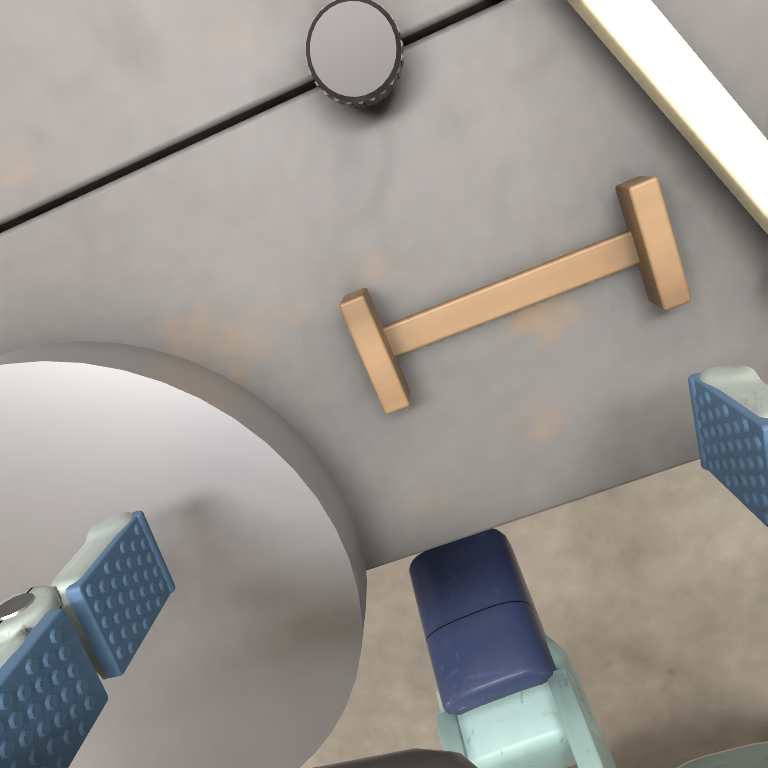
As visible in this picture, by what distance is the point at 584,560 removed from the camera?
3.948 feet

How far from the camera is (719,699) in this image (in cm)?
128.3

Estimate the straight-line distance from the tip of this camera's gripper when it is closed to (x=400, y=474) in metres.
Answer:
0.052

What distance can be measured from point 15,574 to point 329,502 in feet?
0.336

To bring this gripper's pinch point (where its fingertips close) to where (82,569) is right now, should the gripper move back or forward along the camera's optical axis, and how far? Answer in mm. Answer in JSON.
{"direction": "back", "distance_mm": 21}

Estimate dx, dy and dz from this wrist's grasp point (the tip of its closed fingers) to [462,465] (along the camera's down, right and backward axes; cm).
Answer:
(0.0, 1.8, -5.0)

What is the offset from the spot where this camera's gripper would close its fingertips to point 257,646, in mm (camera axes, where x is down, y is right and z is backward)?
(59, -48, -48)

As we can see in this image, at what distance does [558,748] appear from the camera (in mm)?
451

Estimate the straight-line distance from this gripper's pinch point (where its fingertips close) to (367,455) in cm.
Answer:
5.2

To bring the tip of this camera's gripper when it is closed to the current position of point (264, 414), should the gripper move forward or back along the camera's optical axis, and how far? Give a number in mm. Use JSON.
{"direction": "forward", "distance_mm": 39}

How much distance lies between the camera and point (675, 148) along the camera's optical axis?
0.616 feet

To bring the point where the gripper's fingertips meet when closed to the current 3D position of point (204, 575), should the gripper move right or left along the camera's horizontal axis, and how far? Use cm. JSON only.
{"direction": "left", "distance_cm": 6.3}

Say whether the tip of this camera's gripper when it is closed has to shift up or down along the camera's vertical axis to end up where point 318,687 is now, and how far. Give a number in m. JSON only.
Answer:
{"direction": "down", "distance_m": 0.074}

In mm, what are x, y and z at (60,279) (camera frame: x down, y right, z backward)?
(-32, -99, -207)

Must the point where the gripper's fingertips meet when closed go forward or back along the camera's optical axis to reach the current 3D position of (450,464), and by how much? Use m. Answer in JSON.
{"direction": "forward", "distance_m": 0.050}

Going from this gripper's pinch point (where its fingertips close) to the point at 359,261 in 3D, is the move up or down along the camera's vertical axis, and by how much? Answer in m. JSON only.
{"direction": "up", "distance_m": 0.063}

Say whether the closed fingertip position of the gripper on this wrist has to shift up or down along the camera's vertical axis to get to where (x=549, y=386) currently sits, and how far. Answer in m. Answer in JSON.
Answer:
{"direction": "up", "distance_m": 0.025}

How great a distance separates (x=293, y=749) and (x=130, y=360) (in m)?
0.142

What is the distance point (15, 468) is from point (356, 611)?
0.112 meters

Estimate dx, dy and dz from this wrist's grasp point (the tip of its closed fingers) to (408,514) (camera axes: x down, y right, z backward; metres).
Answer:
(0.018, 0.001, -0.056)
